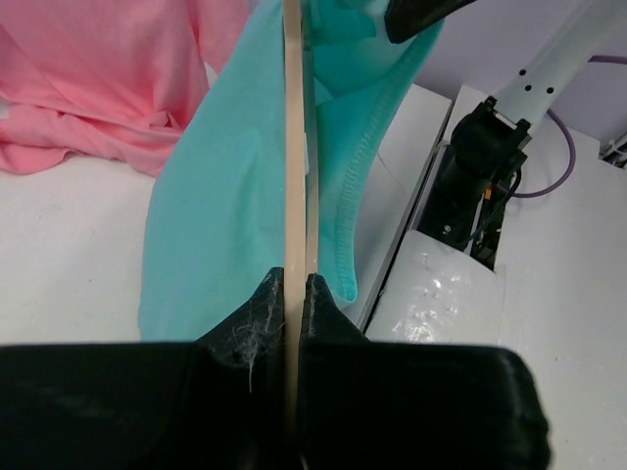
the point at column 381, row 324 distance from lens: 44 cm
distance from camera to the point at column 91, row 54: 47 cm
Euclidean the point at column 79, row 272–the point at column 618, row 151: 86 cm
